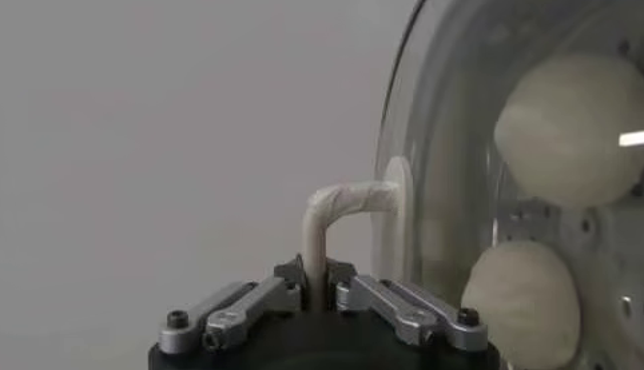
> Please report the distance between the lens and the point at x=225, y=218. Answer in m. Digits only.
0.493
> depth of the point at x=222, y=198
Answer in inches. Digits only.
19.4
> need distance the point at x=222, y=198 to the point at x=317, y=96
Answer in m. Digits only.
0.159
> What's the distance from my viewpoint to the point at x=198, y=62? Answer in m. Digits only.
0.493
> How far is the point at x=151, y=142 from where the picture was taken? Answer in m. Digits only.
0.485
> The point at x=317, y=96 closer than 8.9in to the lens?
no
